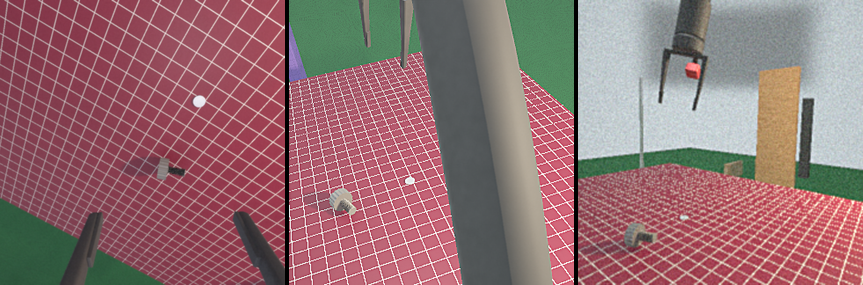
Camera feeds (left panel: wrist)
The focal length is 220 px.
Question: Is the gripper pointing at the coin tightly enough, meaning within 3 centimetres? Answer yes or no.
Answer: no

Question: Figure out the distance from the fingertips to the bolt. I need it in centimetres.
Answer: It measures 24.6 centimetres.

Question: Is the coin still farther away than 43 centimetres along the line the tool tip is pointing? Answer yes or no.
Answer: no

